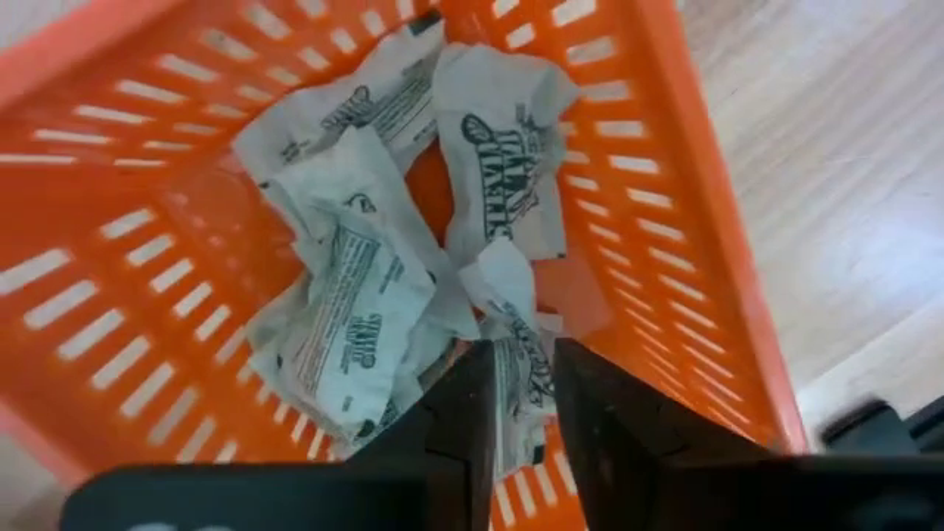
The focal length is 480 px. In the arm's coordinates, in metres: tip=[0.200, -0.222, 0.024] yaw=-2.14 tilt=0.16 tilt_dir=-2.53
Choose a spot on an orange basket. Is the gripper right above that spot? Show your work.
Orange basket: pixel (693, 193)
Where the gripper would land: (515, 342)
Error right in the image ≈ 0.020 m
Error up in the image ≈ 0.043 m
Image right, in the arm's axes = (cos(yaw), sin(yaw)) = (cos(-2.14), sin(-2.14)) = (-0.539, -0.842)
Image up, in the arm's axes = (-sin(yaw), cos(yaw)) = (0.842, -0.539)
Move = error right * image right + error up * image up = 0.020 * (-0.539, -0.842) + 0.043 * (0.842, -0.539) = (0.025, -0.040) m
New position = tip + move = (0.200, -0.222) + (0.025, -0.040) = (0.225, -0.262) m
Distance to move = sqrt(0.025^2 + (-0.040)^2) = 0.047 m
Lined up (within 0.02 m)? 0.047 >= 0.02, so no
